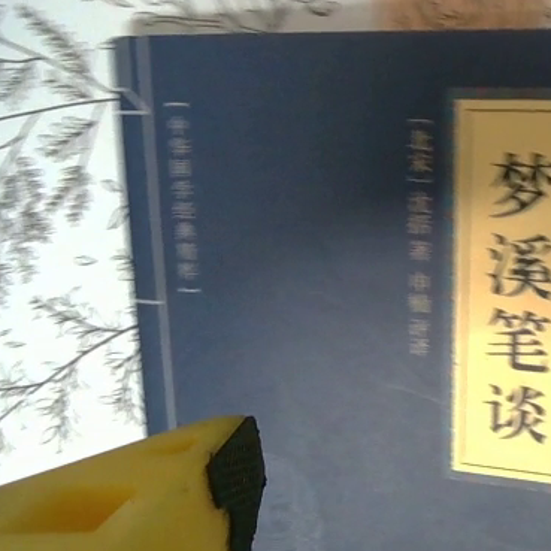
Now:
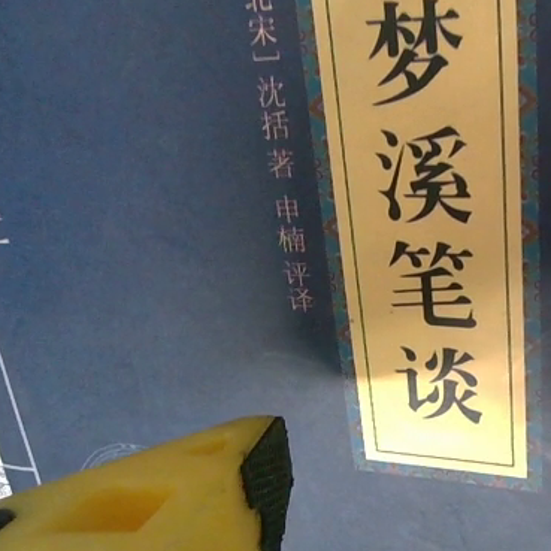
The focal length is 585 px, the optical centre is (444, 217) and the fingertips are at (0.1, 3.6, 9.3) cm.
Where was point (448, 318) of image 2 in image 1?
[528, 365]
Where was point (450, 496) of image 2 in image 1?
[514, 500]
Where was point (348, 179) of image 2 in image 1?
[466, 264]
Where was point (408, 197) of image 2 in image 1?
[507, 279]
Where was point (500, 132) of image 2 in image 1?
out of view
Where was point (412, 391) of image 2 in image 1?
[494, 418]
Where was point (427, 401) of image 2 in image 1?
[504, 425]
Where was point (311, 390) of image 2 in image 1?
[416, 415]
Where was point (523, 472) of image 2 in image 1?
out of view
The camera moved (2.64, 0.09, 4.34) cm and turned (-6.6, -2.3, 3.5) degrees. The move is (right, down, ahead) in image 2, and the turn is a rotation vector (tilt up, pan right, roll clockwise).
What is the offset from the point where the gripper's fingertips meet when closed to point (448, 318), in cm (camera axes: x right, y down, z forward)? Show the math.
Match in image 1: (528, 365)
Lens distortion: small
With the camera's turn undone = (528, 365) rotated by (6.6, 2.3, -3.5) degrees = (557, 290)
Shift in x = 557 - 448 = 109 px
Pixels from centre = 557 - 444 = 113 px
Depth = (focal length * move right - pixels from centre * move ahead) / shift = (585 * 2.64 - 113 * 4.34) / 109 = (1544.4 - 490.42) / 109 = 1053.98 / 109 = 9.7 cm
Right of the camera = (x - centre x) * depth / focal length = (448 - 444) * 9.7 / 585 = 0.1 cm
Down from the camera = (y - centre y) * depth / focal length = (318 - 217) * 9.7 / 585 = 1.7 cm
From the fingertips = (right, down, depth) - fingertips = (0.1, 1.7, 9.7) - (0.1, 3.6, 9.3) = (0.0, -1.9, 0.4) cm
Would the fingertips close on that exact spot? maybe
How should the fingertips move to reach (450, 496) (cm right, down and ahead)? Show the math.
Match in image 1: (514, 500)
Lens distortion: small
With the camera's turn undone = (514, 500) rotated by (6.6, 2.3, -3.5) degrees = (549, 417)
Shift in x = 549 - 450 = 99 px
Pixels from centre = 549 - 444 = 105 px
Depth = (focal length * move right - pixels from centre * move ahead) / shift = (585 * 2.64 - 105 * 4.34) / 99 = (1544.4 - 455.7) / 99 = 1088.7 / 99 = 11.0 cm
Right of the camera = (x - centre x) * depth / focal length = (450 - 444) * 11.0 / 585 = 0.1 cm
Down from the camera = (y - centre y) * depth / focal length = (496 - 217) * 11.0 / 585 = 5.2 cm
From the fingertips = (right, down, depth) - fingertips = (0.1, 5.2, 11.0) - (0.1, 3.6, 9.3) = (0.0, 1.6, 1.7) cm
Would the fingertips close on that exact spot? no
